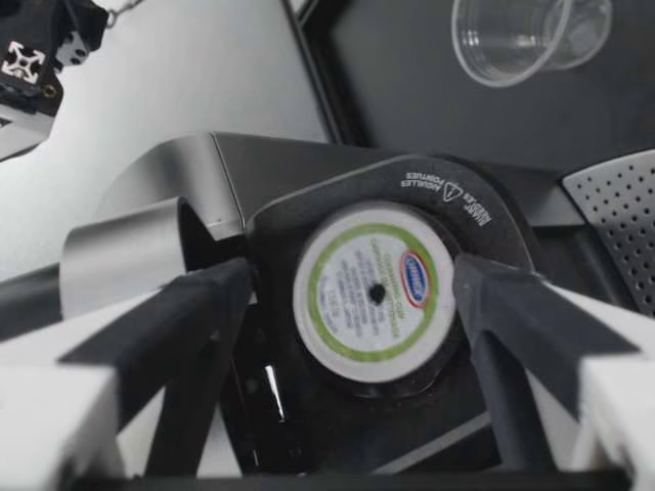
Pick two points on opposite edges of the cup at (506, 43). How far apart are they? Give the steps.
Physical span ≈ 9.8 cm
Edges: (453, 43), (603, 43)
Span in pixels = 603 - 453 = 150 px
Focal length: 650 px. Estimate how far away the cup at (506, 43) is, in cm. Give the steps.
Distance = focal length × physical span / span in pixels = 650 × 9.8 / 150 = 42.5 cm
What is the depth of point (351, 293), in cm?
18.9
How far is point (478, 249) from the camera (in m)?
0.190
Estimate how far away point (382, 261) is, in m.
0.186
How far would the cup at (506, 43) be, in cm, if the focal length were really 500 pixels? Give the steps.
Distance = focal length × physical span / span in pixels = 500 × 9.8 / 150 = 32.7 cm
